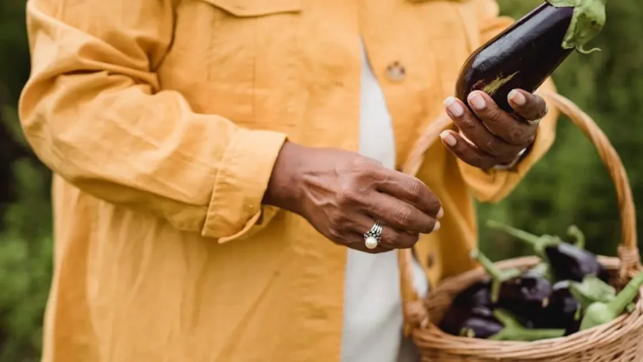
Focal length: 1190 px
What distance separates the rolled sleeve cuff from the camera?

1.27 meters

